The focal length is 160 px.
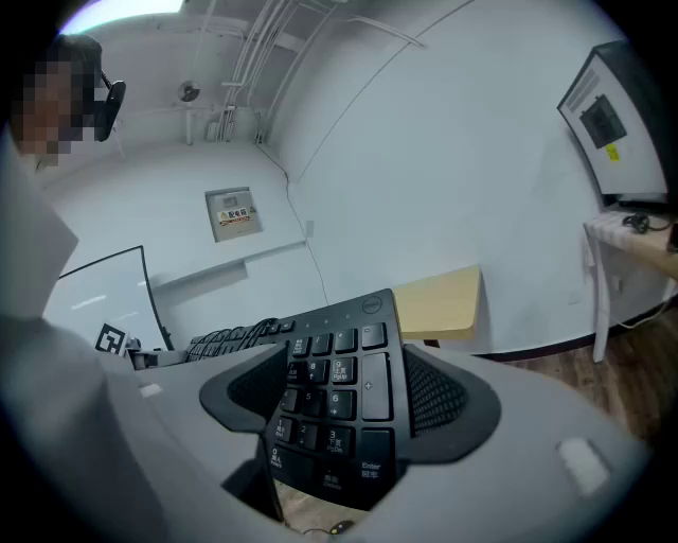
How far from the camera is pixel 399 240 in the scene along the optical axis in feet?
1.09

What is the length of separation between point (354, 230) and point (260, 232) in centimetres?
55.3

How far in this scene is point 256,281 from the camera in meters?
0.74

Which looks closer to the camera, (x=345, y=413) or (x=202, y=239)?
(x=345, y=413)

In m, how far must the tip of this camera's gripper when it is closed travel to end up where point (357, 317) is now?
0.03

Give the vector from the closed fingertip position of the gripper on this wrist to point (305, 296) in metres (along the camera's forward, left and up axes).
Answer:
(0.762, 0.186, -0.102)

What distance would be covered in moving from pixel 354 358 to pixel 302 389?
3.9cm

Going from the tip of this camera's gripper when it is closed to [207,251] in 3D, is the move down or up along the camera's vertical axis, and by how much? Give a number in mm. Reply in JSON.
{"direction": "up", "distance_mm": 132}

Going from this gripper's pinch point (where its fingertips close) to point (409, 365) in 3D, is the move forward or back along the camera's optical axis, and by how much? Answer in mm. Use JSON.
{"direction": "back", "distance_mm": 32}

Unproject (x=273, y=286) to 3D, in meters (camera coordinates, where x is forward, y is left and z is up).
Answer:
(0.786, 0.343, -0.095)

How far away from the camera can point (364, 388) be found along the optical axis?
71mm

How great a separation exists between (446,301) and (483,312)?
96mm

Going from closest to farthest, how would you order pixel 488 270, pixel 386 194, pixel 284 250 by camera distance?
pixel 488 270 < pixel 386 194 < pixel 284 250

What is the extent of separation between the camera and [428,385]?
5.7 cm

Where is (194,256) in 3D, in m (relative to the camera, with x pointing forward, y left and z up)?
(0.603, 0.693, 0.058)

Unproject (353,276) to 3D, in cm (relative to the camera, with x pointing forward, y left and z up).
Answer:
(53.0, -4.3, -2.6)

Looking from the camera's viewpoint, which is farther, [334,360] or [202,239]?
[202,239]

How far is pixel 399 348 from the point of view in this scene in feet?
0.26

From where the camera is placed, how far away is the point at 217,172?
64.5cm

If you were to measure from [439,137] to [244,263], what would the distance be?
0.83 meters

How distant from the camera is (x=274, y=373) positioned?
2.89 inches

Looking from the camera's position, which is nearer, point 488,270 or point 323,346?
point 323,346

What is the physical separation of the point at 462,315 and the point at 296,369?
25.1 centimetres

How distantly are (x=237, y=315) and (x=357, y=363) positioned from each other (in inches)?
32.24

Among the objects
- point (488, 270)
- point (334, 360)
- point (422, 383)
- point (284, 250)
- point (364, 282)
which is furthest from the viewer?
point (284, 250)

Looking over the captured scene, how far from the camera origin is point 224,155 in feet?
2.13

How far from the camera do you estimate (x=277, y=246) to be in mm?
757
